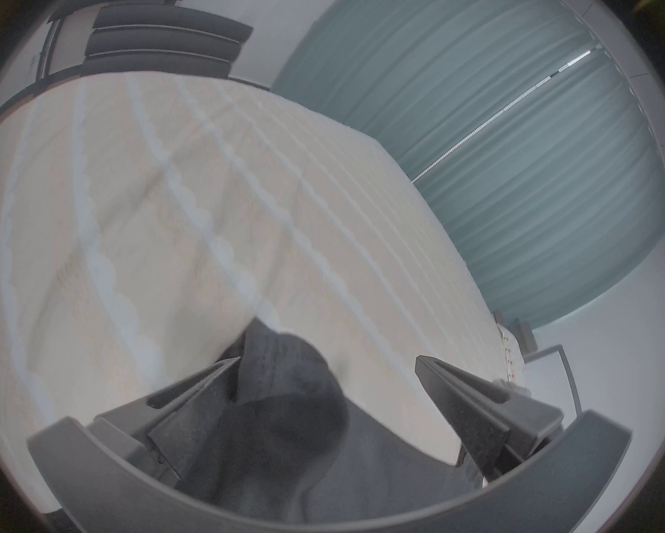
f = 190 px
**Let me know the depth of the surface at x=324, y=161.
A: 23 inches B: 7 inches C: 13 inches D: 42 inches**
C

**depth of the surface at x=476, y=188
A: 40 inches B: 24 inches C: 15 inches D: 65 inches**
A

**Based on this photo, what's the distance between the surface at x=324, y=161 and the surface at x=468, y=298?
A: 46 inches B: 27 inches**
B

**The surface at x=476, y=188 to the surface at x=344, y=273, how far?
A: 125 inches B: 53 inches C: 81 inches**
B

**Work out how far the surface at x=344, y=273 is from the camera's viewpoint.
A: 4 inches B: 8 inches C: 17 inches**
B

